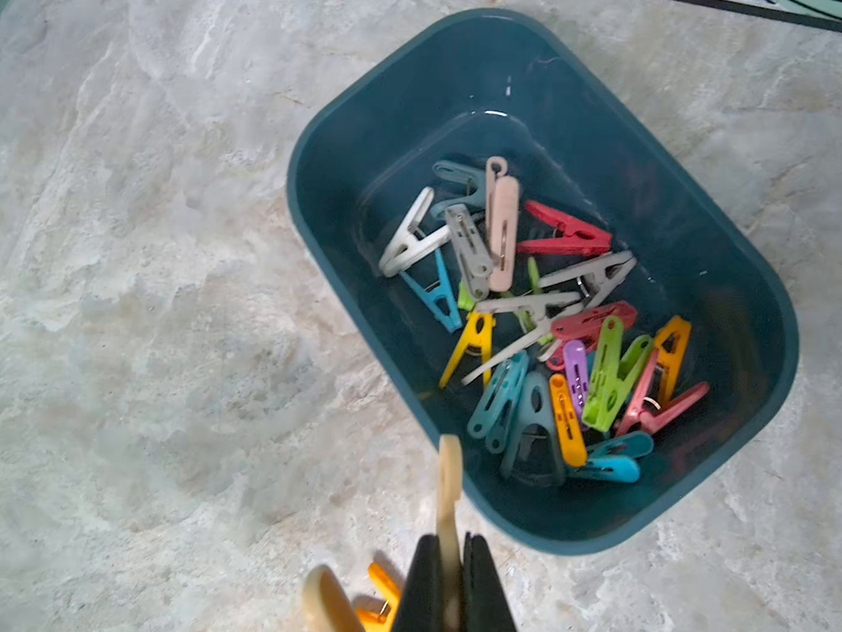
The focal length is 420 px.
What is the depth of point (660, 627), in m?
0.219
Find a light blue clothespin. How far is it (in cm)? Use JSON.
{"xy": [492, 417], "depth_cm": 22.4}
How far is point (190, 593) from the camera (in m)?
0.242
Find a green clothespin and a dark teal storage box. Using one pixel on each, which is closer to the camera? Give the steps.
Green clothespin: pixel (615, 374), depth ≈ 21.9 cm
Dark teal storage box: pixel (484, 89), depth ≈ 26.4 cm
Compare the depths: 21.9 < 26.4
Closer: green clothespin
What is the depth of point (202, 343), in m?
0.270
